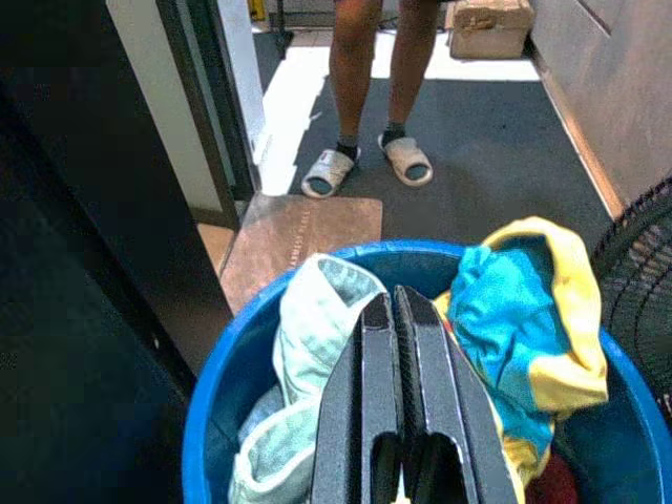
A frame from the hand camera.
deeper object, the spot at (32, 194) vs the spot at (557, 370) - the spot at (557, 370)
distance from the pale green cloth at pixel (306, 348) to the spot at (623, 189) - 116.7 cm
the pale green cloth at pixel (306, 348) observed depth - 30.5 cm
the spot at (623, 189) distance from viewpoint - 114.3 cm
the spot at (369, 16) depth - 98.2 cm
measured depth of the spot at (522, 232) - 34.4 cm
distance camera to the spot at (321, 484) - 6.6 cm
